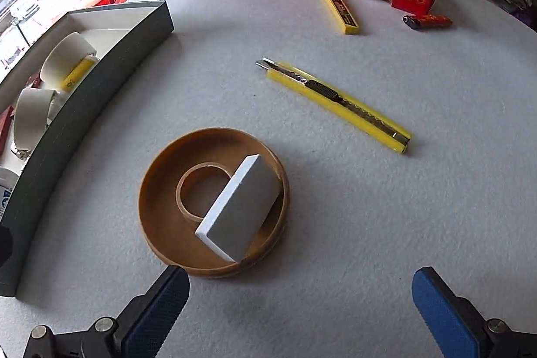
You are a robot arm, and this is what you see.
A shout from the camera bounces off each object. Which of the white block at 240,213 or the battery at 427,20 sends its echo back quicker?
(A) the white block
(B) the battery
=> A
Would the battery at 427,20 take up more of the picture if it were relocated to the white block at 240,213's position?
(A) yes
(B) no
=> A
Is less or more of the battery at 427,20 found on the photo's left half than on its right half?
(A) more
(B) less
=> B
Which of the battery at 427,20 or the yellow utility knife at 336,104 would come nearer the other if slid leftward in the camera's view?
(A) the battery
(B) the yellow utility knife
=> A
